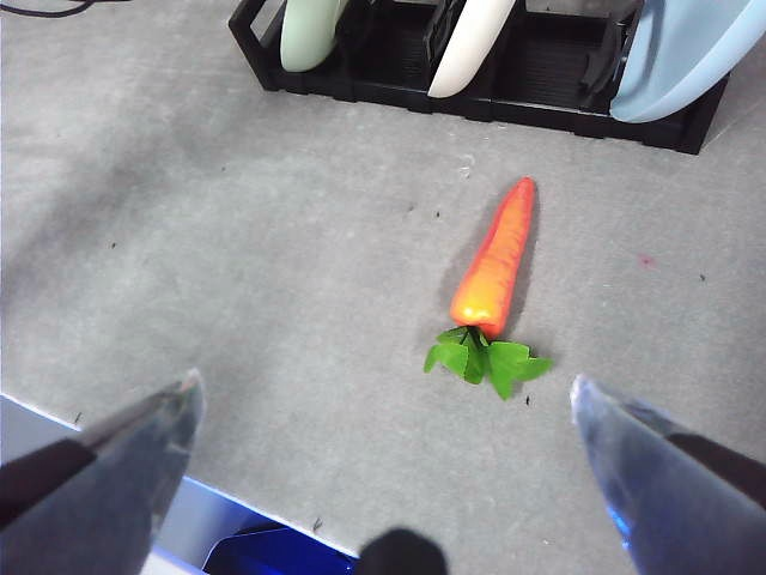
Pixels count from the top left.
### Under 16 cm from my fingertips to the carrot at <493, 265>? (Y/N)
N

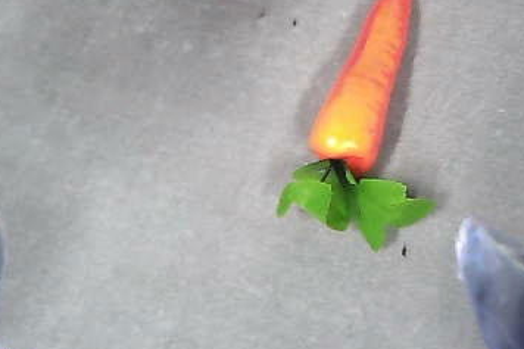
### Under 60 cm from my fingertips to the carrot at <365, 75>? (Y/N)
Y

